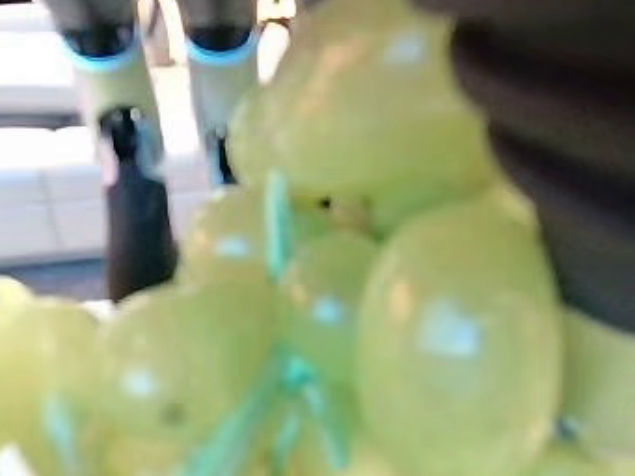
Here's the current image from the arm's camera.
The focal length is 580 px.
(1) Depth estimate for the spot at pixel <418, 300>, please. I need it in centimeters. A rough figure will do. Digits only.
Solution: 7
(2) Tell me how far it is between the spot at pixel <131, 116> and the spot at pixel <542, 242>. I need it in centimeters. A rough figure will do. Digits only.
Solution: 9
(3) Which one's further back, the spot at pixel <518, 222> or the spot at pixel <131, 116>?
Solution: spot at pixel <131, 116>
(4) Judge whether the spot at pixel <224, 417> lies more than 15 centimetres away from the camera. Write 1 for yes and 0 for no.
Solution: 0
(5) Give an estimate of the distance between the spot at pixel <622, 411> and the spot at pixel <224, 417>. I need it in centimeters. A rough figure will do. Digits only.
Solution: 5
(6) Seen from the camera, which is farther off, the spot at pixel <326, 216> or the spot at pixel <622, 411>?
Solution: spot at pixel <326, 216>
